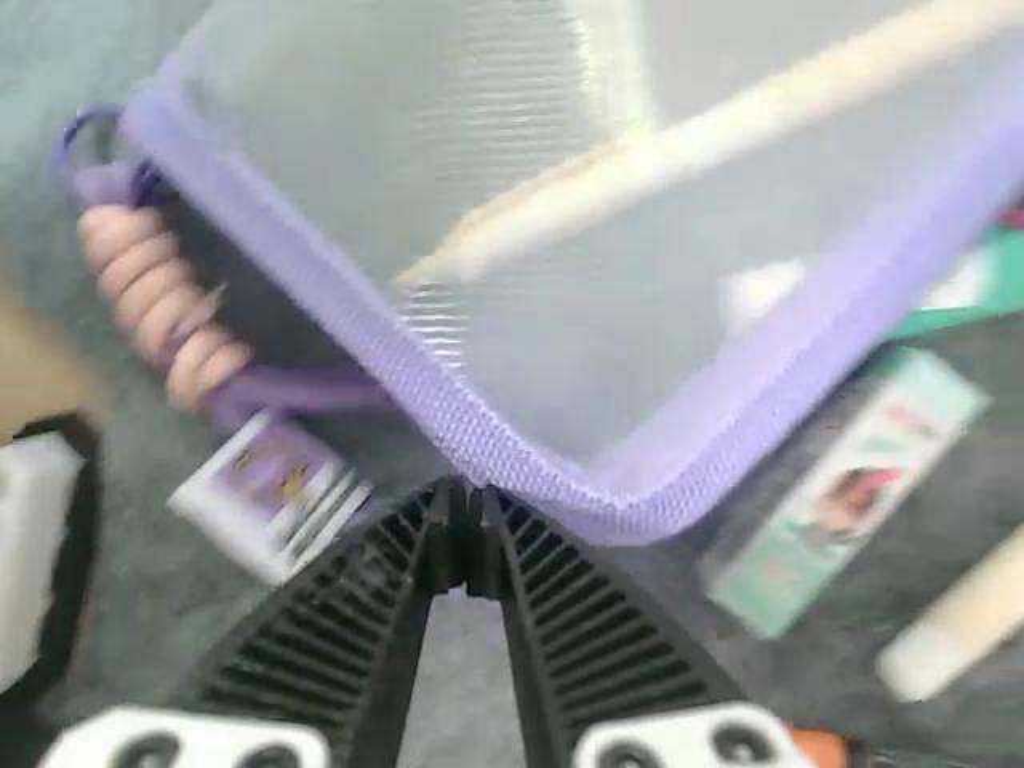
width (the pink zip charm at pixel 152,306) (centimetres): 2.0
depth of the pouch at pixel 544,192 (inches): 6.0
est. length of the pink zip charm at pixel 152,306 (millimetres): 48
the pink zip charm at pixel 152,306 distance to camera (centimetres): 15.7
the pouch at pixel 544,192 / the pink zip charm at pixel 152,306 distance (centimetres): 8.8
